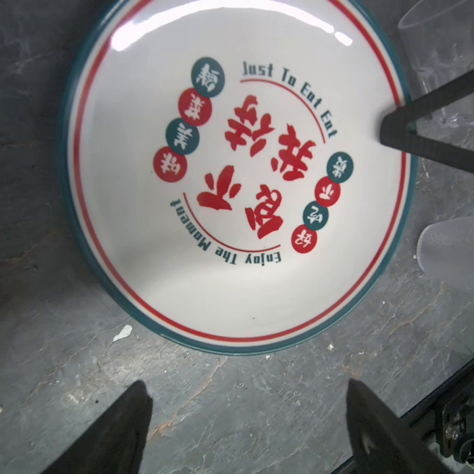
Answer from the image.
What is the forward (approach-axis) distance from the jaw tips to the plate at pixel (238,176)?
98 millimetres
what sideways move puts the gripper in line with the plate?
4 millimetres to the left
vertical offset of the plate from the tool axis in the end effector's frame?
49 millimetres up
